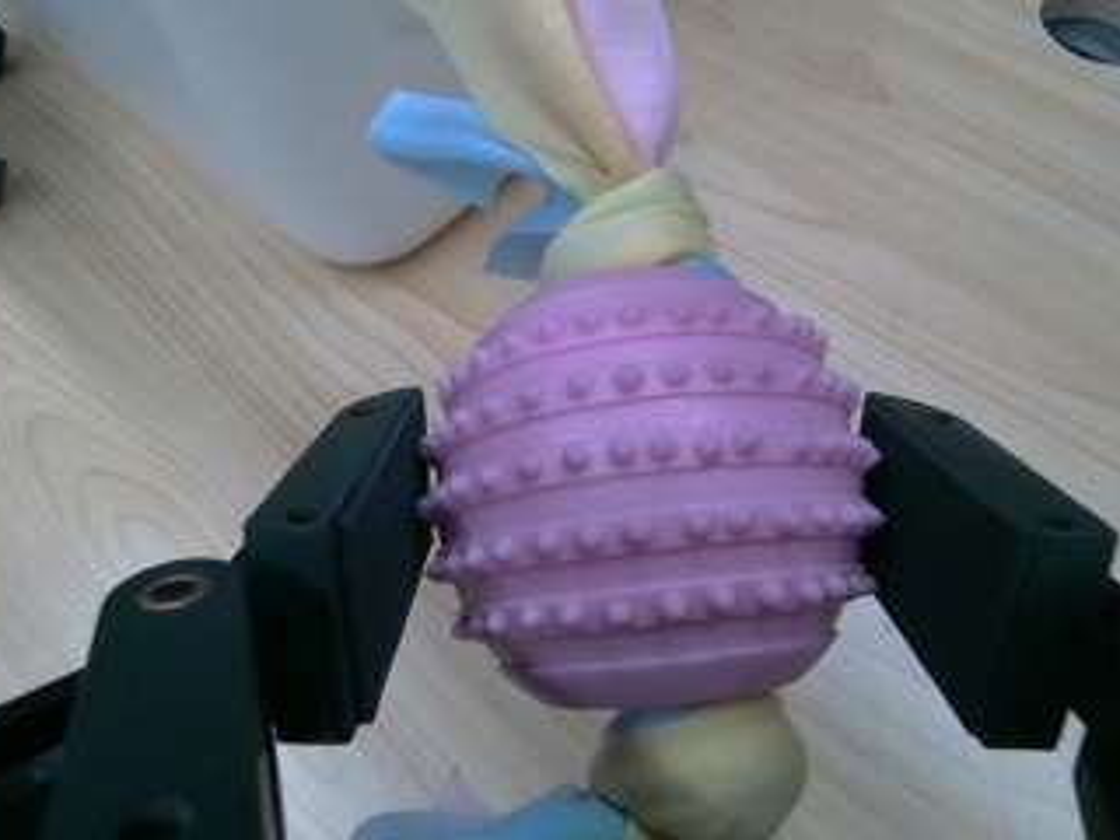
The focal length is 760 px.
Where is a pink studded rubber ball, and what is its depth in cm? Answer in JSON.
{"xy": [649, 512], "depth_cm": 7.3}
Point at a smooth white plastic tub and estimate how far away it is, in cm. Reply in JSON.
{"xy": [257, 78], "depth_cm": 18.2}
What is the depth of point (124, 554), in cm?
22.1
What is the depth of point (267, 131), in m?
0.20
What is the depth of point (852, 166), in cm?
27.1
